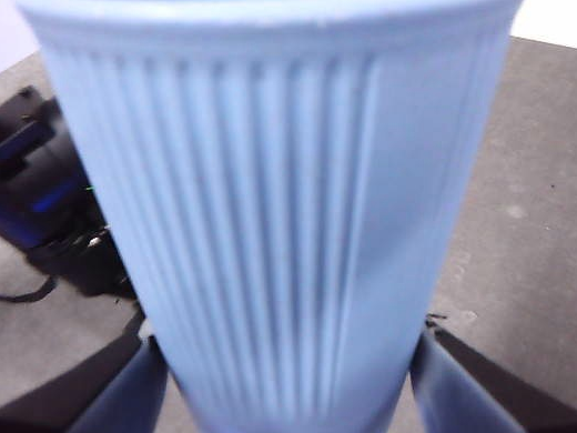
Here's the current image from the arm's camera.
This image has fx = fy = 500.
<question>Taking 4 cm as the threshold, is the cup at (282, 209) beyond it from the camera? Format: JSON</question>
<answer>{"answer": true}</answer>
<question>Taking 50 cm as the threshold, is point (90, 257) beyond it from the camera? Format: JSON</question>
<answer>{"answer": false}</answer>
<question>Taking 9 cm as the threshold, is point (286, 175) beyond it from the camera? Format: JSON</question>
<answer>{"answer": false}</answer>
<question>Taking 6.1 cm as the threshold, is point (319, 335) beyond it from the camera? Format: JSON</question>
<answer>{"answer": true}</answer>
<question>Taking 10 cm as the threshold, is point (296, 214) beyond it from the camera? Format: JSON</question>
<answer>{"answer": false}</answer>
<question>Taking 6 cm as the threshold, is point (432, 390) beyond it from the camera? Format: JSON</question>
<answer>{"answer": true}</answer>
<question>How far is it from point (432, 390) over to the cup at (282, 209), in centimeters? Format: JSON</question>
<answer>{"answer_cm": 7.0}</answer>
